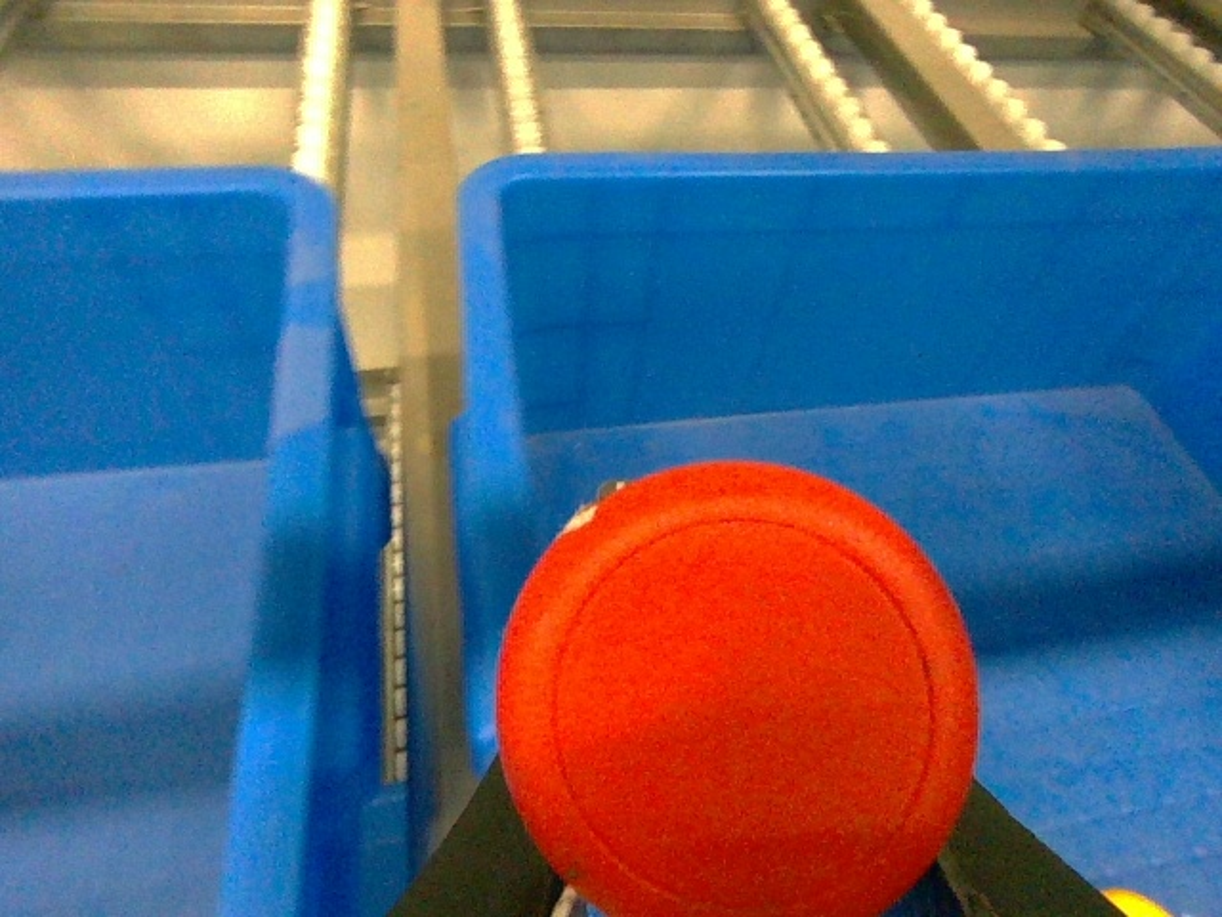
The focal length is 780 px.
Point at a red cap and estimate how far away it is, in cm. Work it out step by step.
Position in the image: (737, 688)
Edge pixels: (497, 688), (978, 688)
Apparent size = 978 - 497 = 481 px
Actual size ≈ 4.1 cm
Depth = focal length * actual size / apparent size = 780 * 4.1 / 481 = 6.6 cm
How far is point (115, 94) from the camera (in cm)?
76.8
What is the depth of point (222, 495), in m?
0.366
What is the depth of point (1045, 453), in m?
0.447
